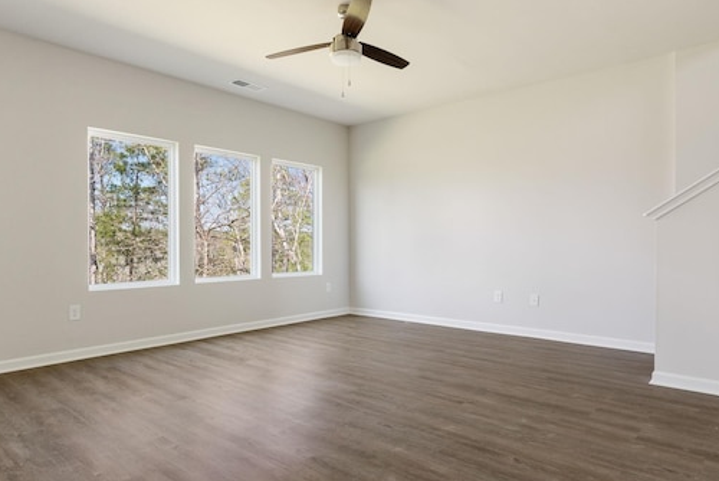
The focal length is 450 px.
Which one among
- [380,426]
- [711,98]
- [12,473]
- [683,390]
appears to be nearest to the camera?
[12,473]

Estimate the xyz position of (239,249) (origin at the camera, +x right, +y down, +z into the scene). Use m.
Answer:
(-1.52, 0.12, 5.57)

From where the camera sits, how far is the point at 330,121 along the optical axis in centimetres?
670

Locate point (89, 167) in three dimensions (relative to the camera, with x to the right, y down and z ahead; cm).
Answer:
(-264, -71, 425)

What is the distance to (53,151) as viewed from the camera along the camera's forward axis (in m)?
3.93

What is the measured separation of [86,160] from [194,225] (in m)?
1.26

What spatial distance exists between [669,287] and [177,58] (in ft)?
15.3

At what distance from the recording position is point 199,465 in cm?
211

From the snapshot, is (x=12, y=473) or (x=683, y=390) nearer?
(x=12, y=473)

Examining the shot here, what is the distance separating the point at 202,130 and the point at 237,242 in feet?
4.62

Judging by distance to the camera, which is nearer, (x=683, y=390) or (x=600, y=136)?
(x=683, y=390)

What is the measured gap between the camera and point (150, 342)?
454 cm

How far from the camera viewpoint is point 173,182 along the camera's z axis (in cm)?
485

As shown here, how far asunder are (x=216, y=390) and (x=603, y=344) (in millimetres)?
3892

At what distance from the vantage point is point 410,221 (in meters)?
6.29

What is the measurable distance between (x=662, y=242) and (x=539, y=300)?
1804 millimetres

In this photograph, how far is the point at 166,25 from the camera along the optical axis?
11.9ft

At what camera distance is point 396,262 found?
6.42 meters

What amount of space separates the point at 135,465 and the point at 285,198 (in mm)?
4425

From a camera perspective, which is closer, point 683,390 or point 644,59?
point 683,390

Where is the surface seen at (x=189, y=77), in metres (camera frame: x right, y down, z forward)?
(-1.86, -1.77, 4.79)

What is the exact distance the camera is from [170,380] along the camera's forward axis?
11.2 feet

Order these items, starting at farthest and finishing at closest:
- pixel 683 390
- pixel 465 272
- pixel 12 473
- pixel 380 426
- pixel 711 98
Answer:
pixel 465 272, pixel 711 98, pixel 683 390, pixel 380 426, pixel 12 473
